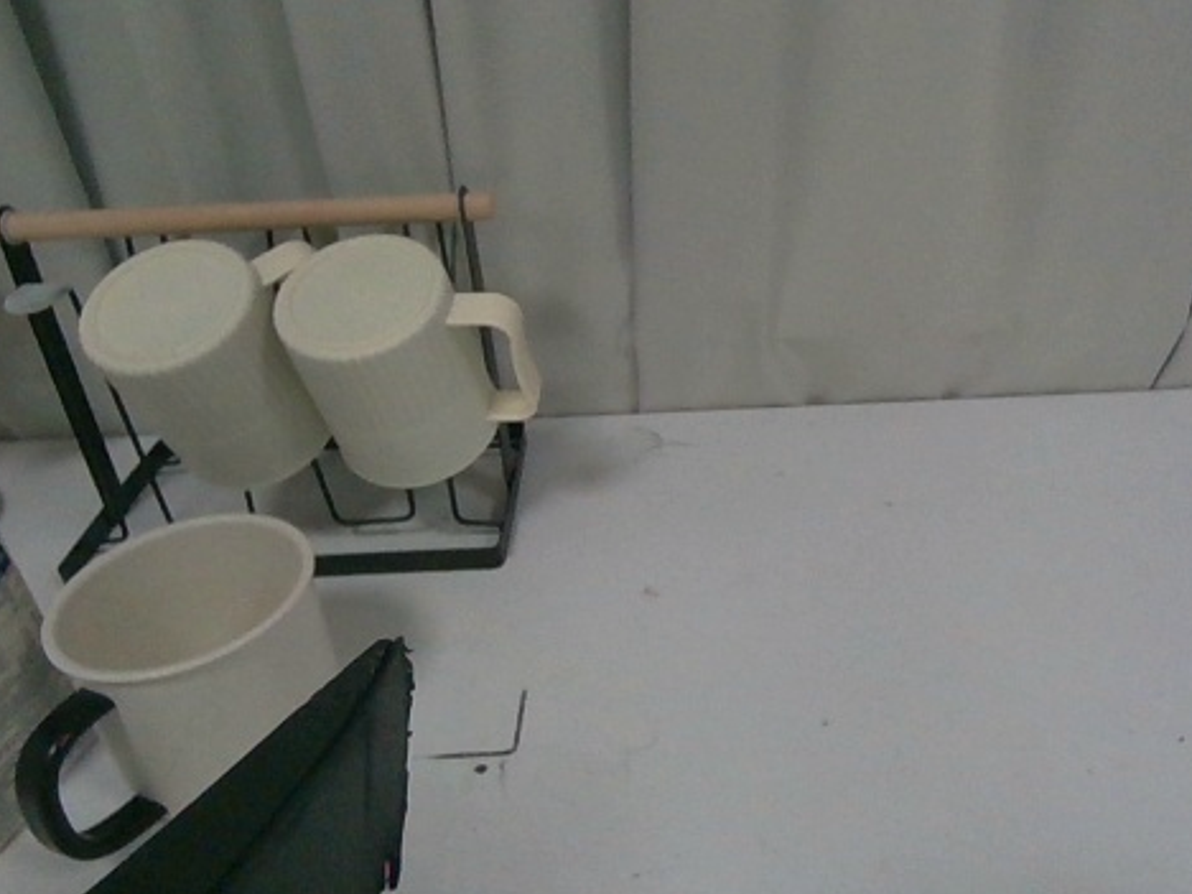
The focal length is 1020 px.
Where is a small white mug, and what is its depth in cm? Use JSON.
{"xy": [177, 329], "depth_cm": 42.3}
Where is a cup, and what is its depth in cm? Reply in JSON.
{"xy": [187, 632], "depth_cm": 42.4}
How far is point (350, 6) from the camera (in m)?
0.477
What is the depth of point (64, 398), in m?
0.518
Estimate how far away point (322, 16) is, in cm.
47.9
